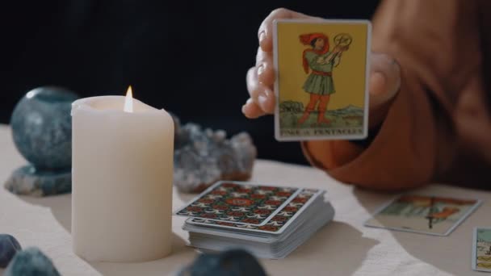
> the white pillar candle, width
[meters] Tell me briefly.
Close to 0.068 m.
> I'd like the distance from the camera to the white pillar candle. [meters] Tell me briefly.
Around 0.660 m.
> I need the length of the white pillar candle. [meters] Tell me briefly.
0.114 m end to end.
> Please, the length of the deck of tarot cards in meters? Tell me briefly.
0.119 m or so.
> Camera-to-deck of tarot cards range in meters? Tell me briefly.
The depth is 0.713 m.
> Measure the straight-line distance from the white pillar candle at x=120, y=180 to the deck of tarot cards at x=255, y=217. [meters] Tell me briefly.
About 0.111 m.
